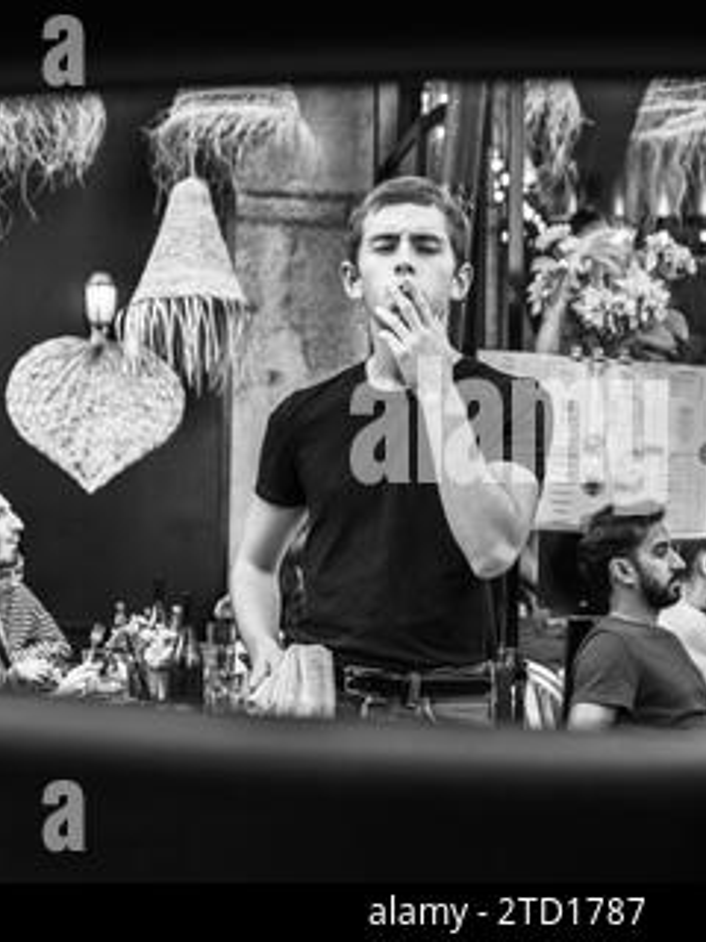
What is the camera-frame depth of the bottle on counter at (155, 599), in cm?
397.3
